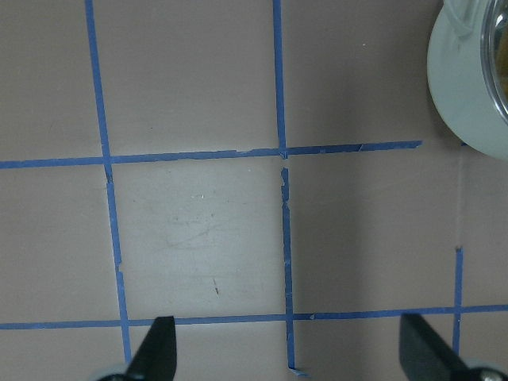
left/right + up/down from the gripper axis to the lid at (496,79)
right 216 mm / up 144 mm
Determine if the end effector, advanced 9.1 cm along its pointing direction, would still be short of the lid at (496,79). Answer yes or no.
yes
